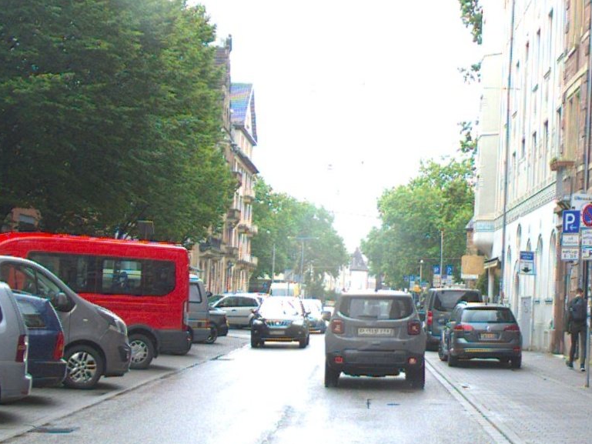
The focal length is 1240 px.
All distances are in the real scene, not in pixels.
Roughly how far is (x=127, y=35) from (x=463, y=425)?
52.9 ft

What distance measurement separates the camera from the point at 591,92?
33.5 metres

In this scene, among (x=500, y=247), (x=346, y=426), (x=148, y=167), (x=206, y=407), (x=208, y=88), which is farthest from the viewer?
(x=500, y=247)

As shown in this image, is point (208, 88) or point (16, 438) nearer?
point (16, 438)

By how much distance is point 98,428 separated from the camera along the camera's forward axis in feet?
48.3

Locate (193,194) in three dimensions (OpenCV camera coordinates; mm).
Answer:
(-4335, -1107, 53731)

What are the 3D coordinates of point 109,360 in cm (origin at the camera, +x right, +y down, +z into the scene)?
(-297, 212, 2008)

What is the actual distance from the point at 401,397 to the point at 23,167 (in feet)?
52.9

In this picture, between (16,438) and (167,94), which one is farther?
(167,94)

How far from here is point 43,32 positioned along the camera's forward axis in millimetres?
28646

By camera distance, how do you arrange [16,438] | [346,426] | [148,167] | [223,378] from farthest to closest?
[148,167] → [223,378] → [346,426] → [16,438]

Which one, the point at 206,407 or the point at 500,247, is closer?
the point at 206,407

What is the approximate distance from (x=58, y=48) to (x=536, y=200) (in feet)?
68.2

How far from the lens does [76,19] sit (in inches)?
1131

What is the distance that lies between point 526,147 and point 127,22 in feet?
70.9

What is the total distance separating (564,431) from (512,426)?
780mm

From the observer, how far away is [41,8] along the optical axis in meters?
27.8

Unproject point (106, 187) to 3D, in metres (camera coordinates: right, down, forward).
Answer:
(-4.95, -0.86, 33.20)

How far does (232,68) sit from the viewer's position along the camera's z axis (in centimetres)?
4252

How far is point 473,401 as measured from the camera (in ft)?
62.1

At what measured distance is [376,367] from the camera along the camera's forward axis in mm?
21104

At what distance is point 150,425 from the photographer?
14.9 m

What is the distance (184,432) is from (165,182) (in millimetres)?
29016
